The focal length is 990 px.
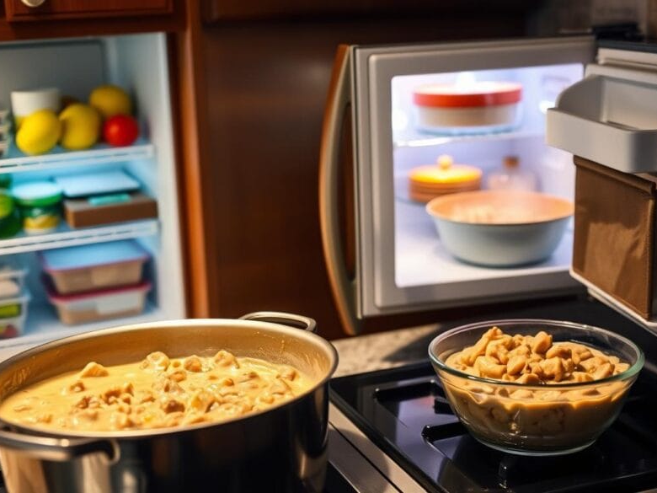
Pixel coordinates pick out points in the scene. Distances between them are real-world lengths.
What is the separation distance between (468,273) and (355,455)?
486mm

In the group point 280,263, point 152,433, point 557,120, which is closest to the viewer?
point 152,433

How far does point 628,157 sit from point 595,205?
208 millimetres

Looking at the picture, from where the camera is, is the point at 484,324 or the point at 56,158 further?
the point at 56,158

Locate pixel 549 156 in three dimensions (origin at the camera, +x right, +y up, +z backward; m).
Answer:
(0.40, 0.16, -1.78)

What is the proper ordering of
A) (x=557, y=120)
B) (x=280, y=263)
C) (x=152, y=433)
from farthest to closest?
1. (x=280, y=263)
2. (x=557, y=120)
3. (x=152, y=433)

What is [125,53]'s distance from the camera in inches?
75.4

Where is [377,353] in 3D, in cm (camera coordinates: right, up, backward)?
(8, -18, -170)

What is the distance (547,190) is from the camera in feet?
5.95

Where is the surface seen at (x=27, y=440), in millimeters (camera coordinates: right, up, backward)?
(-279, -179, -908)

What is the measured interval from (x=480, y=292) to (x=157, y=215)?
0.63 m

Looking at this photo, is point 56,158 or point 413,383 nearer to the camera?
point 413,383

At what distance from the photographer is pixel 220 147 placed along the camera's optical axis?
164 cm

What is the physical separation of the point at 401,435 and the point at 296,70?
0.68 metres

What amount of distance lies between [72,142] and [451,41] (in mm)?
737

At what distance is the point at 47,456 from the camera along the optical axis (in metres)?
0.90

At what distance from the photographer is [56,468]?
3.12 feet

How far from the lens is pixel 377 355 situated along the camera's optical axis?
1688mm

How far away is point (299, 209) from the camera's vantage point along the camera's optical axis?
1.73m

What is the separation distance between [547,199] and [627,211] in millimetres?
464

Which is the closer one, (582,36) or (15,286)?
(582,36)

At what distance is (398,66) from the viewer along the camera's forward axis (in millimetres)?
1463

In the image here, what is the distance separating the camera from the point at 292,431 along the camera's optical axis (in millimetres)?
1000
